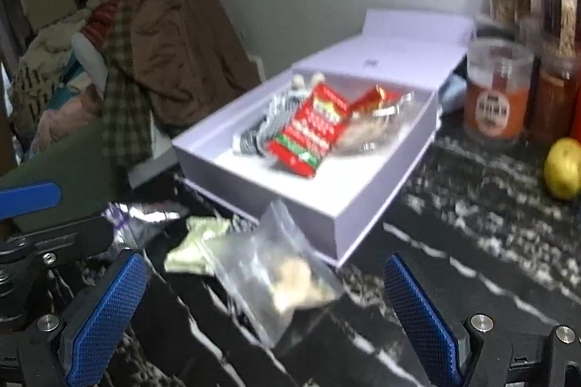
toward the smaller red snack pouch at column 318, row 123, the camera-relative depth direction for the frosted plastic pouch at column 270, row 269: farther
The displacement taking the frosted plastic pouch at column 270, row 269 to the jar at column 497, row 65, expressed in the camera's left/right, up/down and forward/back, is 239 mm right, 179 mm up and 42 mm forward.
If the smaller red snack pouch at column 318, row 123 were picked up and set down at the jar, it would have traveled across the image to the right.
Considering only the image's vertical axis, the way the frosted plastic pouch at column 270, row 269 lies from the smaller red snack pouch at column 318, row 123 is down.
